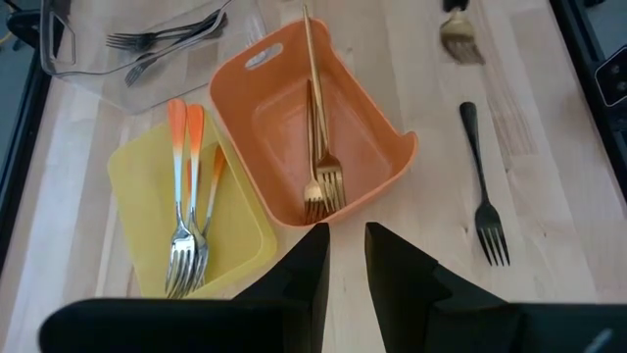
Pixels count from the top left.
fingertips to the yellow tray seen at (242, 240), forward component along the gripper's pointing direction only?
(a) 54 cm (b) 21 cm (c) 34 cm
(b) 21 cm

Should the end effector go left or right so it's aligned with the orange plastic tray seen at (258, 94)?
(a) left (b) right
(a) left

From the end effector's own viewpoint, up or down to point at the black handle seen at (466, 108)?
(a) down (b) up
(b) up

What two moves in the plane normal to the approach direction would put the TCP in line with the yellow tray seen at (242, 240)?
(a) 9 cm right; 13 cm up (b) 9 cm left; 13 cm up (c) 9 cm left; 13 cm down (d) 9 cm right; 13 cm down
(c) 9 cm left; 13 cm down

